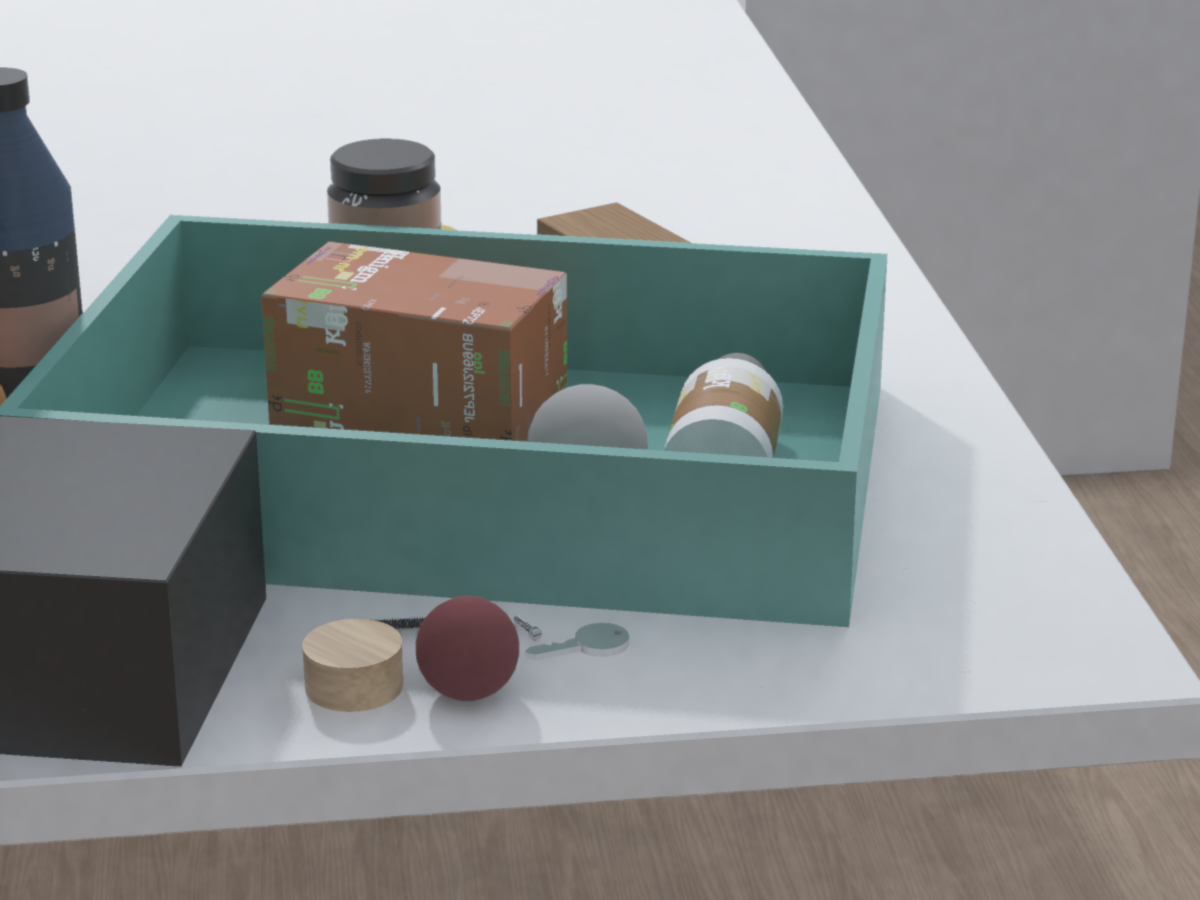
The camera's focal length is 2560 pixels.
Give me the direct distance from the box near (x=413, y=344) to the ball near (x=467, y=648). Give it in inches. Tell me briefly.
roughly 9.9 in

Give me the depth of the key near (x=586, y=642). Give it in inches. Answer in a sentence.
That's 43.0 in.

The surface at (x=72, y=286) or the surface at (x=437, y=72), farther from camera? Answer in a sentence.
The surface at (x=437, y=72) is further away.

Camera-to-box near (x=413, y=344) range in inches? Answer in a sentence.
It's about 48.9 in away.

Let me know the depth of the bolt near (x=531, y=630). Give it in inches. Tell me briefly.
About 43.2 in.

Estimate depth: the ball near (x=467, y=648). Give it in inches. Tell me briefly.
Maybe 40.5 in.

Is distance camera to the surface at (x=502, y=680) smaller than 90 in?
yep

